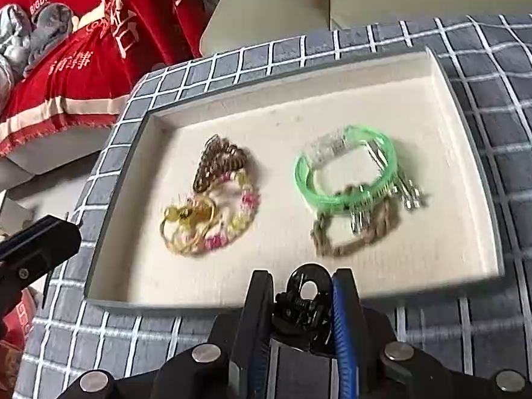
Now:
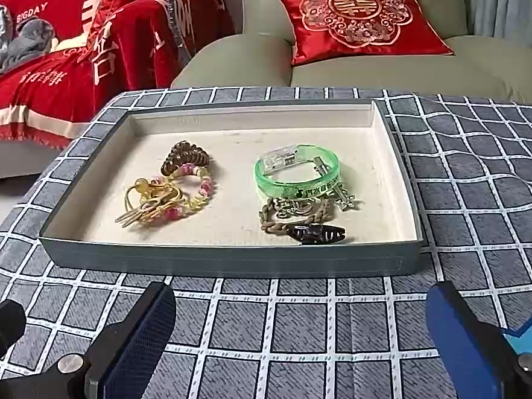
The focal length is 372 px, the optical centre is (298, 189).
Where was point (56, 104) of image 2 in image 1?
[91, 85]
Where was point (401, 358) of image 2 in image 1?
out of view
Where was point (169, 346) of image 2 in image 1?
out of view
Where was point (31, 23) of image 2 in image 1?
[46, 10]
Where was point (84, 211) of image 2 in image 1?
[125, 246]
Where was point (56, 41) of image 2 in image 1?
[76, 19]
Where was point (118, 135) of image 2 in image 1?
[145, 141]
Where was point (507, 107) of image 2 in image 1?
out of view
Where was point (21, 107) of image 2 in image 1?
[56, 98]
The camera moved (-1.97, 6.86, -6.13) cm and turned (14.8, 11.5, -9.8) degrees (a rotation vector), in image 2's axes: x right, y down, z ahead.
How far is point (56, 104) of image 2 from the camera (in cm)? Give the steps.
Same point in image 1: (91, 85)
Lens distortion: too large to triangulate
Depth by eye ≈ 90.3 cm
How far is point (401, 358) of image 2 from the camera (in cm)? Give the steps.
Same point in image 1: out of view, so can't triangulate
Depth by eye ≈ 20.2 cm
